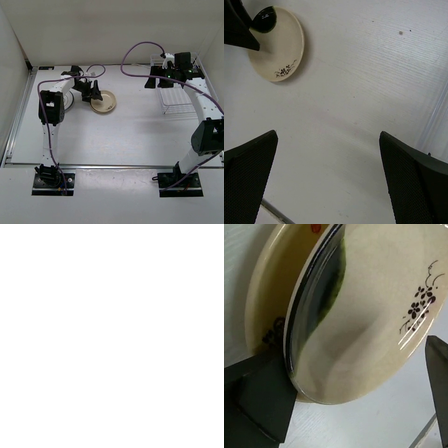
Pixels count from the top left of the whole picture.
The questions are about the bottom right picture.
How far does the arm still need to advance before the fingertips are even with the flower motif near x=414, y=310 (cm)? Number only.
5.0
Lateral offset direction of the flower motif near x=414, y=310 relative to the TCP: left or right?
right
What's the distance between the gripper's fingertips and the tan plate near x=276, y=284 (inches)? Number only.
2.4
